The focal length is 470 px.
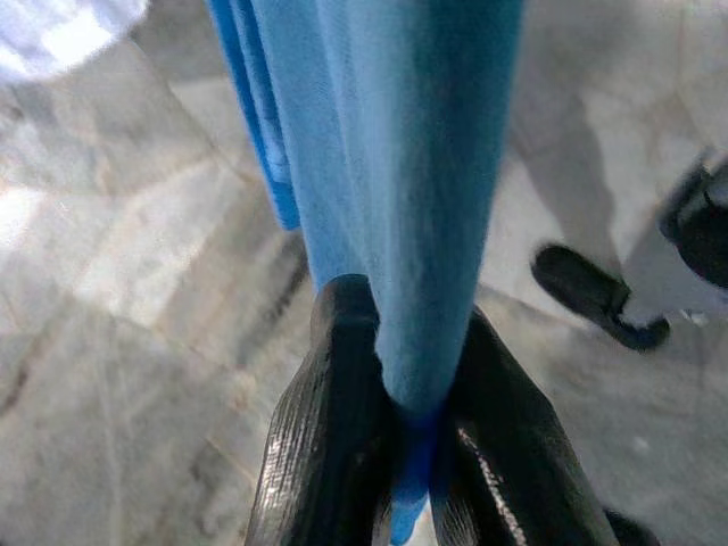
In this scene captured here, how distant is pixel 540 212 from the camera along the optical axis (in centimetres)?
65.1

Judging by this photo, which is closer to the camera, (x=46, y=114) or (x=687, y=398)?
(x=687, y=398)

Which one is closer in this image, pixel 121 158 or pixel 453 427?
pixel 453 427

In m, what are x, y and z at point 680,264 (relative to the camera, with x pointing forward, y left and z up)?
(0.354, -0.244, 0.008)

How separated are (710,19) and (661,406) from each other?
1.891 ft

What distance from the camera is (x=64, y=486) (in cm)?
66.3

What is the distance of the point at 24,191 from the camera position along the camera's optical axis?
737mm

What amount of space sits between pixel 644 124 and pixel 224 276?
0.658m

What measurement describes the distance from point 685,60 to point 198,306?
0.813 metres

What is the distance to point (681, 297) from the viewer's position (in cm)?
39.2

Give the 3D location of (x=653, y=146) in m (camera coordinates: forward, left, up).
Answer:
(0.656, -0.413, 0.186)

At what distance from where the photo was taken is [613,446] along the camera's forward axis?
1.955 feet

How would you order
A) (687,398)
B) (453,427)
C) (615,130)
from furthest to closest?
1. (615,130)
2. (687,398)
3. (453,427)

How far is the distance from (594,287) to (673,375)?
15.9 centimetres

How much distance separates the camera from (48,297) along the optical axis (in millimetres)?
709

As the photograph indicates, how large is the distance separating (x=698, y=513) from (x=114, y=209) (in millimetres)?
925

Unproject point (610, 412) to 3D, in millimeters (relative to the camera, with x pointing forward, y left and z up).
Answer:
(602, -320, -183)

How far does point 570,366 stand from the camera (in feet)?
2.015

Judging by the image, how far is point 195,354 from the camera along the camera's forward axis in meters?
0.673

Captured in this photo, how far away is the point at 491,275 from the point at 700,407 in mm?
312

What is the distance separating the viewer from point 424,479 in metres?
0.069

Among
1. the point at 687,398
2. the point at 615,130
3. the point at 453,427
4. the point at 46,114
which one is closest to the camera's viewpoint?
the point at 453,427
